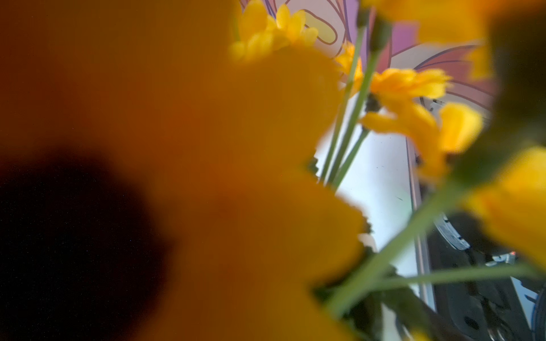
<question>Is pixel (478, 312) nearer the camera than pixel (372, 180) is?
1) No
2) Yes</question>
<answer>2) Yes</answer>
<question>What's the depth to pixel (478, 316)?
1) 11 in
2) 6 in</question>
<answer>2) 6 in</answer>
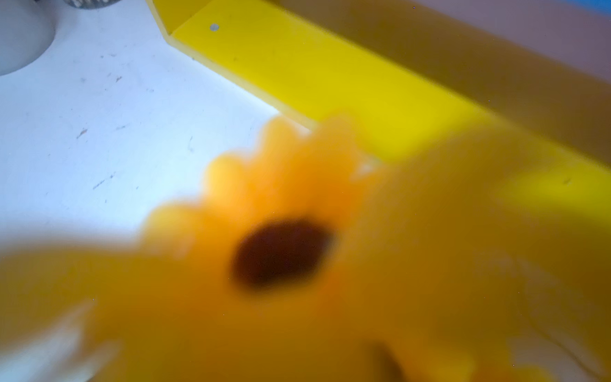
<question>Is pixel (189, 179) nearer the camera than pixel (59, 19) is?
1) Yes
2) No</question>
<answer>1) Yes</answer>
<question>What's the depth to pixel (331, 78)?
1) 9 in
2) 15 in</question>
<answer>1) 9 in</answer>
